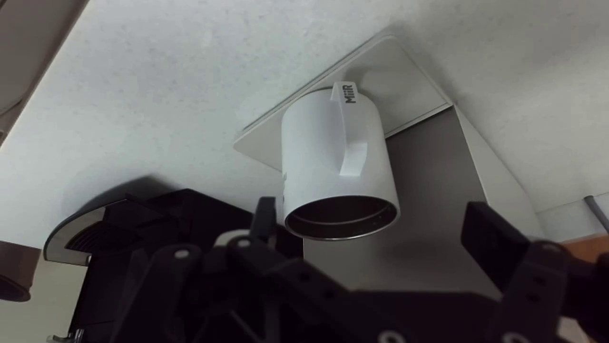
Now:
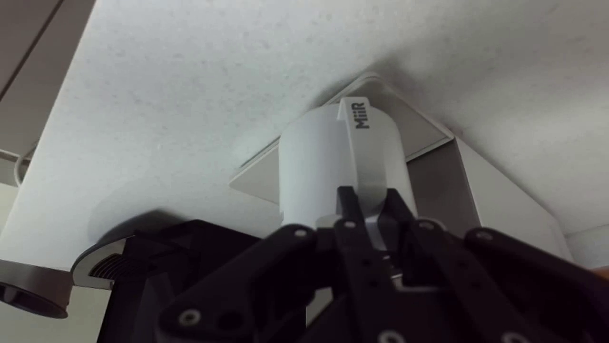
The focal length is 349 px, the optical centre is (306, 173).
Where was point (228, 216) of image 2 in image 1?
[220, 185]
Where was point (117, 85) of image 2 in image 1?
[132, 30]
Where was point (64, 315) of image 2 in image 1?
[27, 297]
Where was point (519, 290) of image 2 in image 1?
on the gripper
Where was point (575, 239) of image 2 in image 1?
[540, 217]
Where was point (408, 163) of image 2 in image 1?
[408, 129]
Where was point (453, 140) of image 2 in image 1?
[452, 106]
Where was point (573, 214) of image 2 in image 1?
[541, 191]
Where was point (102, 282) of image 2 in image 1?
[78, 256]
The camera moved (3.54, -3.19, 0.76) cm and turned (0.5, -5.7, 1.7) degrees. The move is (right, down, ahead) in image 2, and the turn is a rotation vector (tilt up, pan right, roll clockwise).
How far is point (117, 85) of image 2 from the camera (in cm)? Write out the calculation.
Same point in image 1: (132, 30)
Lens distortion: small
Without the rotation = (132, 30) rotated by (-0.5, 5.7, -1.7) degrees = (170, 44)
Disparity in x = 170 - 117 = 53 px
Pixels from centre = 170 - 306 = -136 px
Depth = (focal length * move right - pixels from centre * move ahead) / disparity = (349 * 3.54 - (-136) * 0.76) / 53 = (1235.46 - (-103.36)) / 53 = 1338.82 / 53 = 25.3 cm
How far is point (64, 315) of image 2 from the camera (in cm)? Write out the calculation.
Same point in image 1: (27, 297)
Lens distortion: small
Without the rotation = (27, 297) rotated by (-0.5, 5.7, -1.7) degrees = (83, 299)
Disparity in x = 83 - 64 = 19 px
Pixels from centre = 83 - 306 = -223 px
Depth = (focal length * move right - pixels from centre * move ahead) / disparity = (349 * 3.54 - (-223) * 0.76) / 19 = (1235.46 - (-169.48)) / 19 = 1404.94 / 19 = 73.9 cm
